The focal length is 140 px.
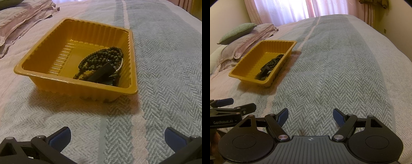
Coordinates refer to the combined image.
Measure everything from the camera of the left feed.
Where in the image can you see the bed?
[179, 67]

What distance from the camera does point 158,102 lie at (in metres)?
0.250

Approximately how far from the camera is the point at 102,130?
21.6 cm

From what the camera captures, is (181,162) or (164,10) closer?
(181,162)

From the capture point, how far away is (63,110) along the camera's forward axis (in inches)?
9.59

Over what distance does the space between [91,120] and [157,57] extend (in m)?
0.269

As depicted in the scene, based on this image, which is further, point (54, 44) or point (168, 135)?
point (54, 44)

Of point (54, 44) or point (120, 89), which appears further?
point (54, 44)

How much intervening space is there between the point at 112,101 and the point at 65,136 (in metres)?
0.145

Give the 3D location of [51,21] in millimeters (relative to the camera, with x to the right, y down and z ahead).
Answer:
(-295, -353, 742)

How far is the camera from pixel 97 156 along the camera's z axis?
185mm

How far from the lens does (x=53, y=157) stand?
0.067m

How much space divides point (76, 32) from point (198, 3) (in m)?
2.163

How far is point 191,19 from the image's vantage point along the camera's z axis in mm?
659

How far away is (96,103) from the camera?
25.4 cm

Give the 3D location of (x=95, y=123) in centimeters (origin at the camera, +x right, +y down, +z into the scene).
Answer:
(-1.1, 6.7, 22.6)

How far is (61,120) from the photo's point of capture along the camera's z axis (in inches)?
9.10

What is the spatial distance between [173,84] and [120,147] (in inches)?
7.56
